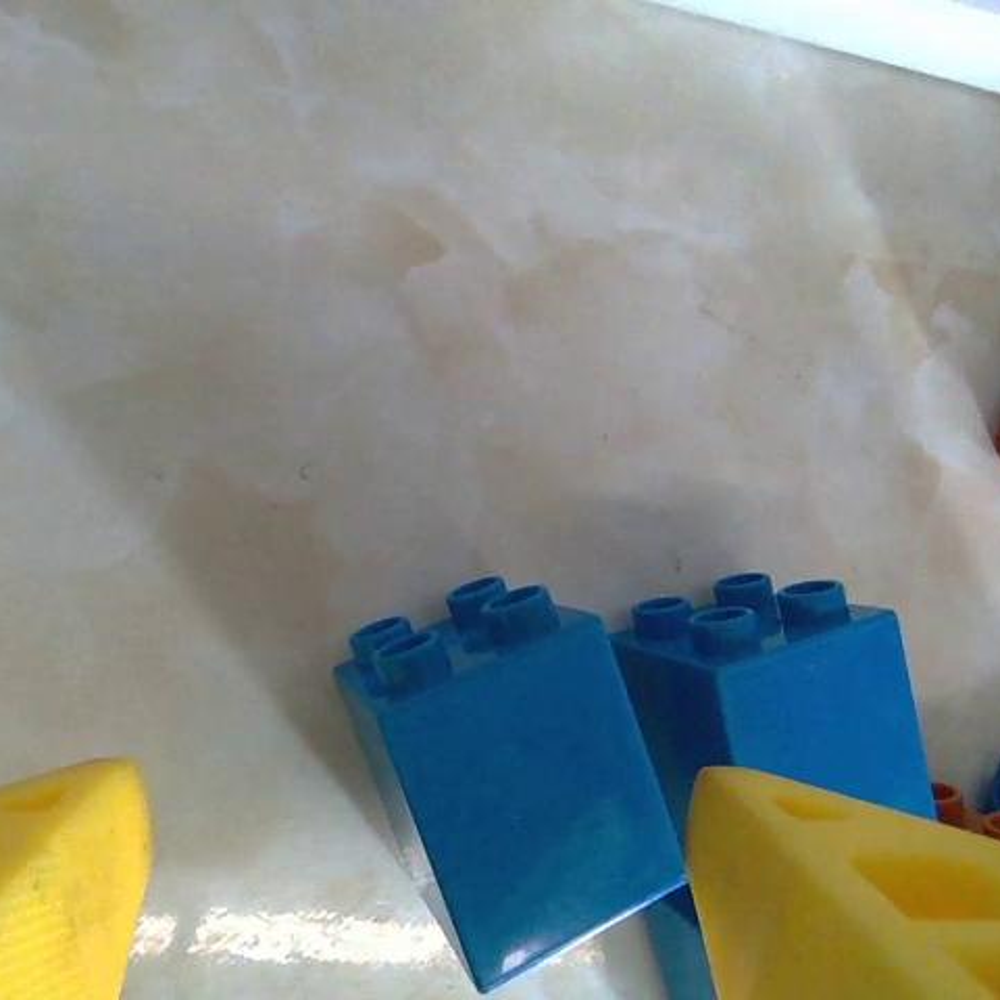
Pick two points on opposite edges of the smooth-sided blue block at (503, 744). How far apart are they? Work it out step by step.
Physical size ≈ 4.9 cm
Opposite edges: (448, 595), (577, 941)
Apparent size = sqrt((577 - 448)^2 + (941 - 595)^2) = 369 px
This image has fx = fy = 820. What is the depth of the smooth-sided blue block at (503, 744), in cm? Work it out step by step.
Distance from the camera = focal length * physical size / apparent size = 820 * 4.9 / 369 = 10.9 cm
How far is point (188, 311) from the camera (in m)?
0.122
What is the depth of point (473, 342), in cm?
13.3
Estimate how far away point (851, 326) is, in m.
0.153
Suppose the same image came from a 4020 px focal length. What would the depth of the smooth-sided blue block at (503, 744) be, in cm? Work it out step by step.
Distance from the camera = focal length * physical size / apparent size = 4020 * 4.9 / 369 = 53.4 cm
